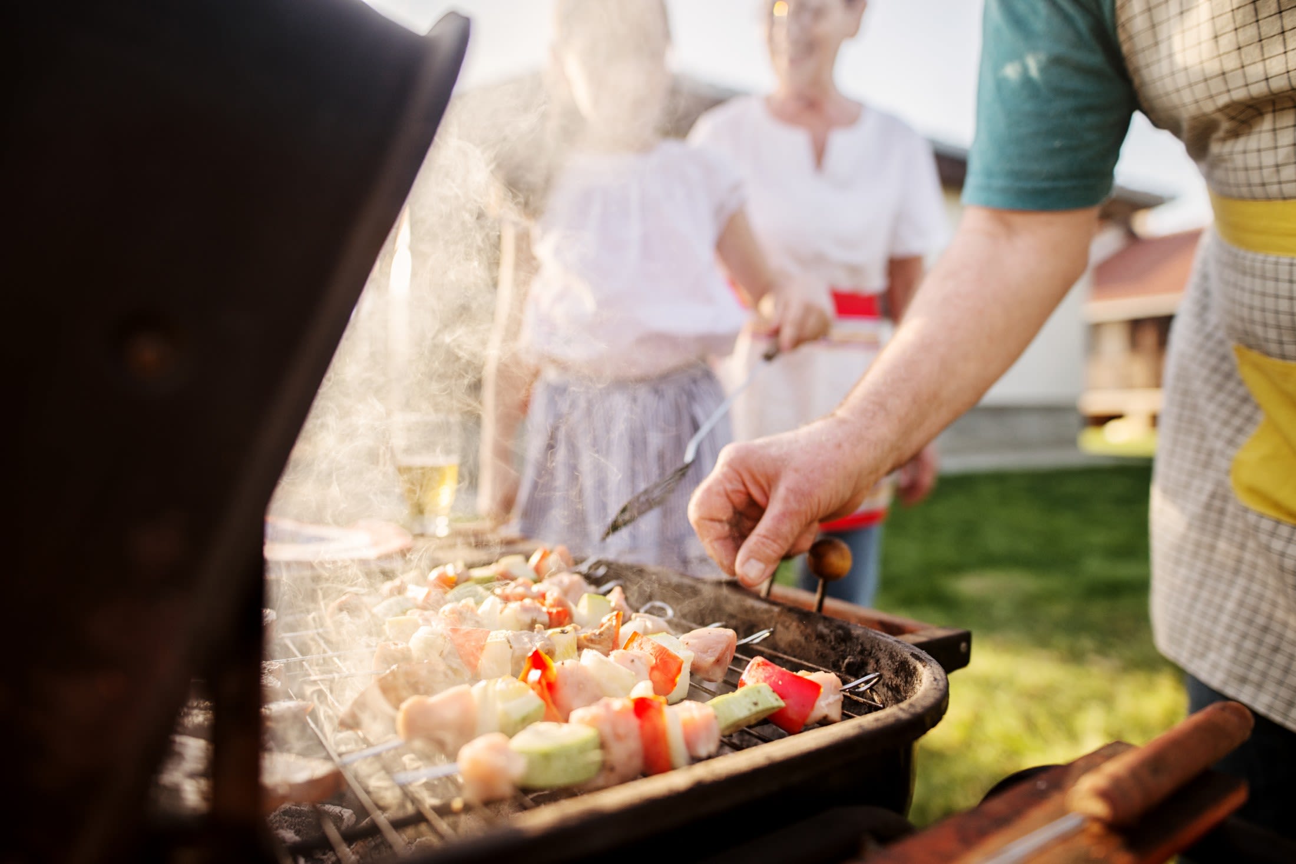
Prompt: how wide would u say the glass of beer at (428, 467) is
(a) 6 cm
(b) 12 cm
Response: a

Prompt: Depth of the glass of beer at (428, 467) from the viewer?
(a) 98 cm
(b) 56 cm
(c) 298 cm
(d) 171 cm
Response: a

Prompt: I wonder which is bigger, the glass of beer at (428, 467) or the red bell pepper piece at (653, 733).
(a) the glass of beer
(b) the red bell pepper piece
Response: a

Prompt: Length of the chicken chunk at (614, 740) (longest side)?
(a) 3 cm
(b) 5 cm
Response: b

